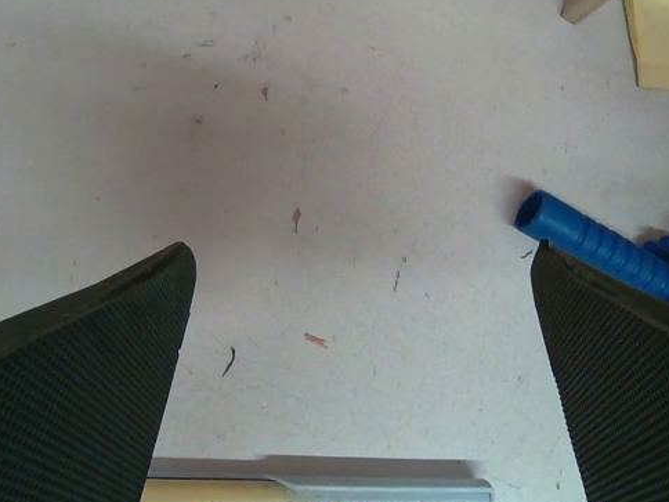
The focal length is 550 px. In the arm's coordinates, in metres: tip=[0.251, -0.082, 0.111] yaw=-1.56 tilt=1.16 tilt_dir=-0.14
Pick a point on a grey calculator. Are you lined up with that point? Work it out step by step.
Grey calculator: pixel (326, 498)
Spot straight below the gripper: (287, 285)
Error right in the picture ≈ 0.016 m
Error up in the picture ≈ -0.085 m
Picture right, in the arm's axes = (cos(yaw), sin(yaw)) = (cos(-1.56), sin(-1.56)) = (0.011, -1.000)
Picture up, in the arm's axes = (-sin(yaw), cos(yaw)) = (1.000, 0.011)
Move = error right × picture right + error up × picture up = 0.016 × (0.011, -1.000) + (-0.085) × (1.000, 0.011) = (-0.085, -0.017) m
Goal = tip + move = (0.251, -0.082) + (-0.085, -0.017) = (0.166, -0.099) m
Length of the move = √((-0.085)² + (-0.017)²) = 0.087 m
Lined up (within 0.02 m)? 0.087 ≥ 0.02, so no
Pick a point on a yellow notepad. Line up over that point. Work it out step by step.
Yellow notepad: pixel (658, 32)
Spot straight below the gripper: (287, 285)
Error right in the picture ≈ 0.234 m
Error up in the picture ≈ 0.165 m
Picture right, in the arm's axes = (cos(yaw), sin(yaw)) = (cos(-1.56), sin(-1.56)) = (0.011, -1.000)
Picture up, in the arm's axes = (-sin(yaw), cos(yaw)) = (1.000, 0.011)
Move = error right × picture right + error up × picture up = 0.234 × (0.011, -1.000) + 0.165 × (1.000, 0.011) = (0.168, -0.232) m
Goal = tip + move = (0.251, -0.082) + (0.168, -0.232) = (0.419, -0.314) m
Length of the move = √(0.168² + (-0.232)²) = 0.286 m
Lined up before moving (within 0.02 m)? 0.286 ≥ 0.02, so no
